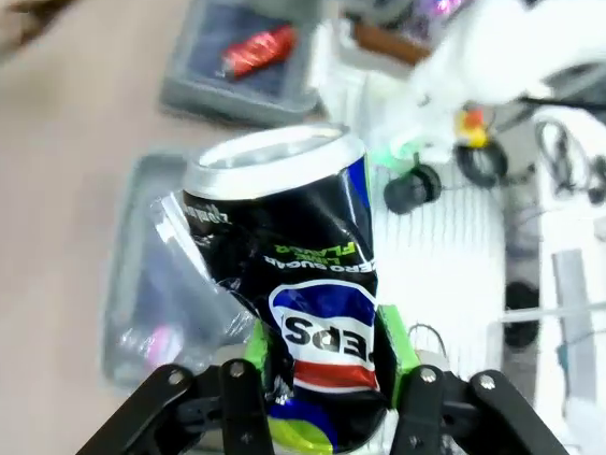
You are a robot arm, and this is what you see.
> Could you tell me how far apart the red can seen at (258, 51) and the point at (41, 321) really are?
Around 559 mm
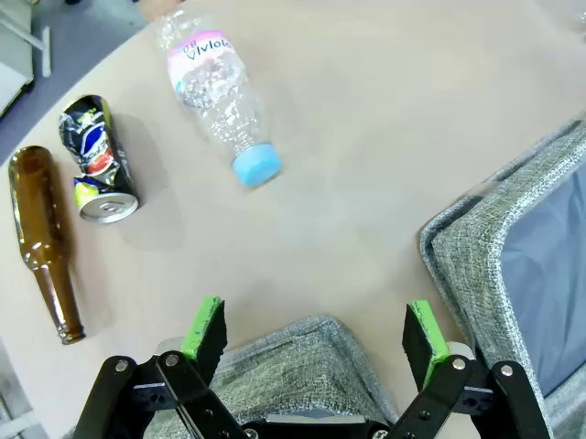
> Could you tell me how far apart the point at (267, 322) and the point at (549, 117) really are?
Around 289 mm
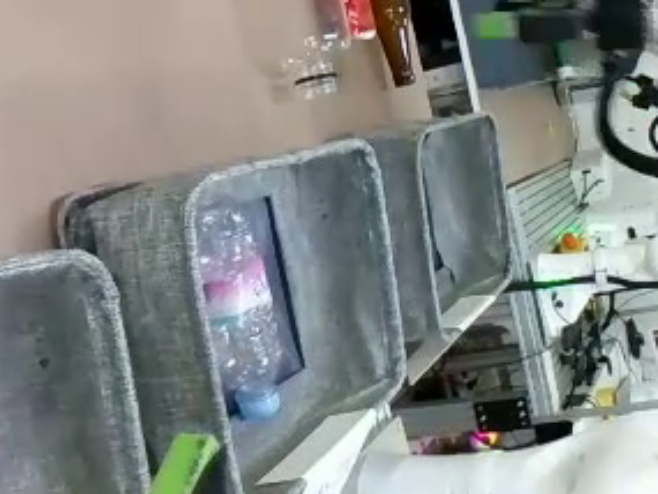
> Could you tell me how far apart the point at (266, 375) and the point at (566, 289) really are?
Around 1540 mm
